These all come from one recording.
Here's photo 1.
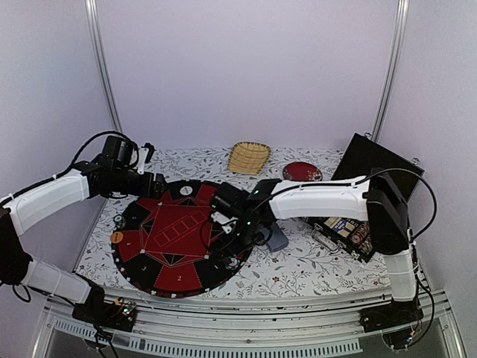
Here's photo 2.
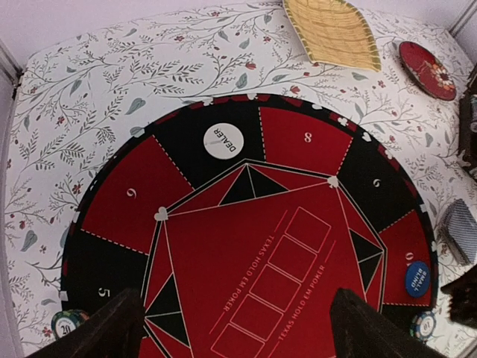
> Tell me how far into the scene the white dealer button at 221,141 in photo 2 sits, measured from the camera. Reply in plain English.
The z-distance from the camera to the white dealer button at 221,141 in photo 2 is 29.8 cm.
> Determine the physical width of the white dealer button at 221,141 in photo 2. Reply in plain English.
The white dealer button at 221,141 in photo 2 has a width of 4.8 cm.
